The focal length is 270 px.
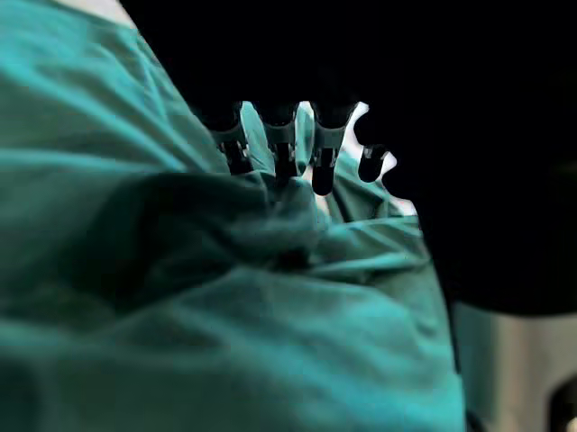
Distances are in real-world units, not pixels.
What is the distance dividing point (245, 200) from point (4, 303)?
95 millimetres

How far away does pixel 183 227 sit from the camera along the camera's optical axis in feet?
0.393

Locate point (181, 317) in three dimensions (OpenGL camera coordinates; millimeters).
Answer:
(-46, -37, -109)

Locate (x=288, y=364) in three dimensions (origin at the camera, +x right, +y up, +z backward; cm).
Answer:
(-0.3, -6.1, -11.8)

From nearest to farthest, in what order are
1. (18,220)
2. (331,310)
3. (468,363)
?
(468,363) → (18,220) → (331,310)

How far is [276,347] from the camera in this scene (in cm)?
11.9

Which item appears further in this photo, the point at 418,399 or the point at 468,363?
the point at 418,399

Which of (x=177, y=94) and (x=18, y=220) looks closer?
(x=18, y=220)

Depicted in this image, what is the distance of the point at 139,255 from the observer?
0.110 metres

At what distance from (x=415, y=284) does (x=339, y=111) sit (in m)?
0.116

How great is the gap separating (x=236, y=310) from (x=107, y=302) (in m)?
0.048

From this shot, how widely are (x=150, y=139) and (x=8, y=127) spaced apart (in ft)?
0.168

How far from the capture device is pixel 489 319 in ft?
0.206

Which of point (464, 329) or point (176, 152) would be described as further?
point (176, 152)

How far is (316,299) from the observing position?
0.135 m

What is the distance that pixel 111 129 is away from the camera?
12.6cm

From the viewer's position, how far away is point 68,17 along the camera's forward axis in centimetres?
14.1

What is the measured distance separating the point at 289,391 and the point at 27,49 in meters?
0.198

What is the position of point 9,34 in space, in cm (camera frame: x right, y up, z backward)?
(-13.6, 9.0, -12.5)

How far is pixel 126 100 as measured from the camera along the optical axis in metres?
0.133

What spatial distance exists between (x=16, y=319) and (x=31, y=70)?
0.358 ft

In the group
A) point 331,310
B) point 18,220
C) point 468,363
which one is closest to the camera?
point 468,363

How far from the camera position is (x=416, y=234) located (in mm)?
173
